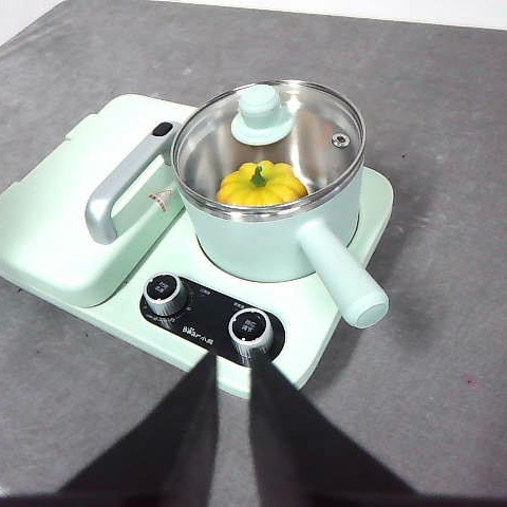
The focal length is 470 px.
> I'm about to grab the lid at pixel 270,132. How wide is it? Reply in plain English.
The estimated width of the lid at pixel 270,132 is 98 millimetres.
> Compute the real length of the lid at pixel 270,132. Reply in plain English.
Taking its longest dimension, the lid at pixel 270,132 measures about 146 millimetres.
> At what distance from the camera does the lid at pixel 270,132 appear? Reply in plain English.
The distance between the camera and the lid at pixel 270,132 comes out to 350 millimetres.
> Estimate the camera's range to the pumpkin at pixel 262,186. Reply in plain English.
The pumpkin at pixel 262,186 appears at a camera distance of 395 millimetres.
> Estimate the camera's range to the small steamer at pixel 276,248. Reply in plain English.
The camera is separated from the small steamer at pixel 276,248 by 366 millimetres.
